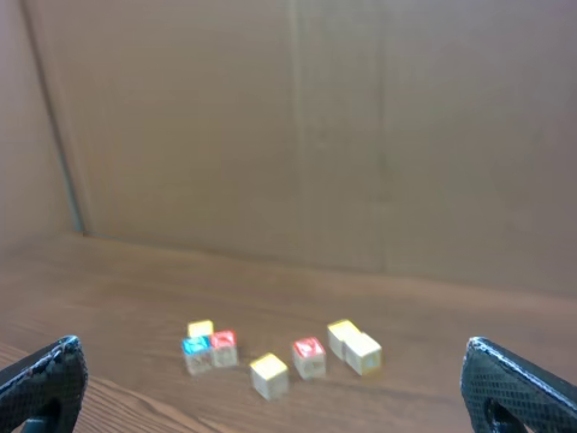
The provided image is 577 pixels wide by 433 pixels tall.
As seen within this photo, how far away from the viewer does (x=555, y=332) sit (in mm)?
498

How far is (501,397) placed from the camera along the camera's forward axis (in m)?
0.081

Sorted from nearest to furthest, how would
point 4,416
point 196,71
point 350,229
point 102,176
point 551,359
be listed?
point 4,416 → point 551,359 → point 350,229 → point 196,71 → point 102,176

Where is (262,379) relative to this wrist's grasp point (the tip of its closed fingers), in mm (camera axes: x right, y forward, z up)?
(-24, 325, -141)

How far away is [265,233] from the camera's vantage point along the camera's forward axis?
0.771 metres

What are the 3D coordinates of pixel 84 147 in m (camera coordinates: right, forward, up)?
(-0.512, 0.952, 0.173)

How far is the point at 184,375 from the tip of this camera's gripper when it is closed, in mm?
429

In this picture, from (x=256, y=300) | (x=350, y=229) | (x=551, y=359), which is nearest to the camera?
(x=551, y=359)

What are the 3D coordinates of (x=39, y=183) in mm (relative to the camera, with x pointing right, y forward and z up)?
(-662, 1000, 88)

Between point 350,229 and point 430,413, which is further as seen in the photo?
point 350,229

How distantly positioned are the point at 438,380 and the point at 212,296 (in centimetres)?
37.1

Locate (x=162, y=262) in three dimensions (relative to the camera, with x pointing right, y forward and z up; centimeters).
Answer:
(-26.5, 80.9, -9.7)

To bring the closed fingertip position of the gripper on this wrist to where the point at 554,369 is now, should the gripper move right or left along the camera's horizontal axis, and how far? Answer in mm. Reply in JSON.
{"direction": "right", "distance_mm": 296}

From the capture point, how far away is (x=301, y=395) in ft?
1.410

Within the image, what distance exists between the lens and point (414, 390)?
0.425m

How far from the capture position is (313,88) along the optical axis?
642 mm

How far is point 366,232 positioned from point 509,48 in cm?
33.2

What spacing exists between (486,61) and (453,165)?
14.4 centimetres

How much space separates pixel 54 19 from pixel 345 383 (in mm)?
979

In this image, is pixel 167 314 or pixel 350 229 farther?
pixel 350 229

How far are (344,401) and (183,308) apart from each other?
313 mm

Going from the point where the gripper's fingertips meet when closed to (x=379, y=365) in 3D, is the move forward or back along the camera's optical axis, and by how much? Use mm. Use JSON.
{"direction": "forward", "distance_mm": 364}

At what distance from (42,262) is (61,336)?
1.225ft

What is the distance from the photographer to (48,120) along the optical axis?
3.285ft

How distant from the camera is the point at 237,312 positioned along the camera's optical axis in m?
0.604

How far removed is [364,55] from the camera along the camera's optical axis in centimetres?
59.2
